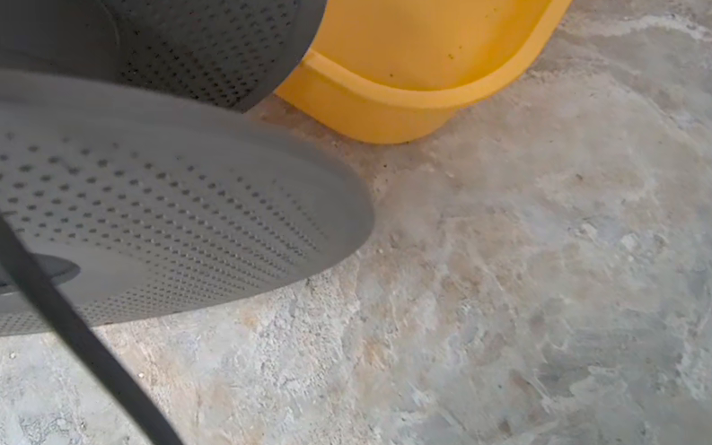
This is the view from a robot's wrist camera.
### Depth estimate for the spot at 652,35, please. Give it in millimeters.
305

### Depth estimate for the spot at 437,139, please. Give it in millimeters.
275

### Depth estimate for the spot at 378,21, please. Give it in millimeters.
280

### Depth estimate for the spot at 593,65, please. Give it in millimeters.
297

